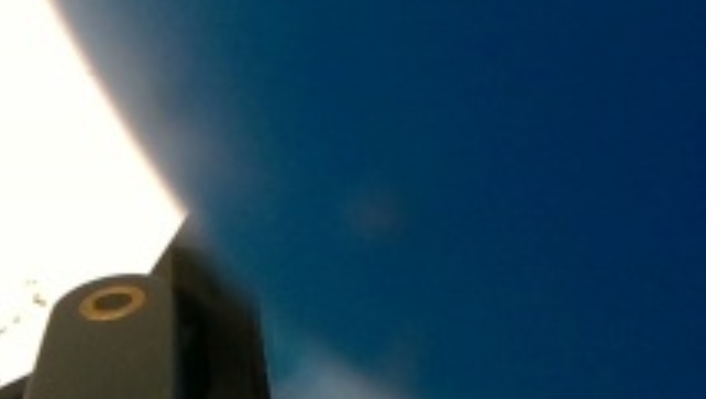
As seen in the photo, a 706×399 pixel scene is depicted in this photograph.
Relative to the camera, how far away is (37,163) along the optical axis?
0.196 m

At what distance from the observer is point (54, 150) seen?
0.651ft

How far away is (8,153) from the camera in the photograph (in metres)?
0.198

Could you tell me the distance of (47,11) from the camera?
23.2cm

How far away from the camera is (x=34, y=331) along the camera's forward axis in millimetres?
169

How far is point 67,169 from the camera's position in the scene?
0.194m

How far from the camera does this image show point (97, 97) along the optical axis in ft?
0.686

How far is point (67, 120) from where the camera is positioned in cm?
20.4

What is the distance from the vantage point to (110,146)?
19.9 centimetres
